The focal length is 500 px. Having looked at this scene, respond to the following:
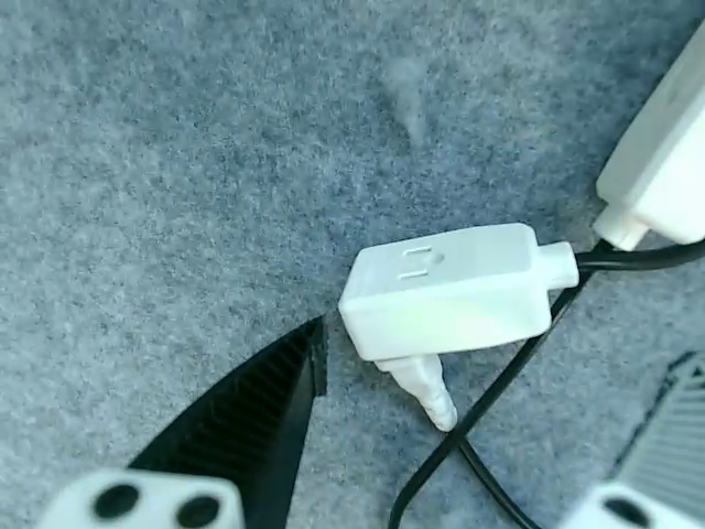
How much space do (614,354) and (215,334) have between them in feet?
0.44

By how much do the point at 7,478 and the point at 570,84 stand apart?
10.54 inches

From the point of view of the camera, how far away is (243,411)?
0.10 m

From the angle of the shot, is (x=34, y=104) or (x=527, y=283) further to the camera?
(x=34, y=104)

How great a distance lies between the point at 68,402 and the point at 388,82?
0.572 ft

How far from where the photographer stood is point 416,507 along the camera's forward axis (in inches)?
7.25

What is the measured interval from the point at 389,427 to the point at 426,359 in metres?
0.05

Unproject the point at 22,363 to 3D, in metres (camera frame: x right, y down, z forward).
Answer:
(-0.132, 0.041, 0.201)

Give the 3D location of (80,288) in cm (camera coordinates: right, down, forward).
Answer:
(-10.1, 1.0, 18.8)

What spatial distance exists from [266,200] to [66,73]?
8.1 cm

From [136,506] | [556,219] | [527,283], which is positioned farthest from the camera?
[556,219]

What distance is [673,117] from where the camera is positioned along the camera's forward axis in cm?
11.1

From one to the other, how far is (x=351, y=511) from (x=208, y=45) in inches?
6.78

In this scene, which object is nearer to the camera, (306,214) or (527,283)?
(527,283)

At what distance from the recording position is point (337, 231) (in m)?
0.17

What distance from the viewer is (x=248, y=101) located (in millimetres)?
161

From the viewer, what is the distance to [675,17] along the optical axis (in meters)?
0.13

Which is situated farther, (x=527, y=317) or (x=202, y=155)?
(x=202, y=155)

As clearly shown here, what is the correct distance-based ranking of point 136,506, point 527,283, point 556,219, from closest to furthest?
point 136,506
point 527,283
point 556,219

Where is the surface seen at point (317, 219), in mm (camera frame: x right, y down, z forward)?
(-11, -13, 165)

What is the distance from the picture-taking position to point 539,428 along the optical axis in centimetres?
17.0

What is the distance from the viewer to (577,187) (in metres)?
0.15

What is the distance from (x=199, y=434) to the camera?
0.09 meters
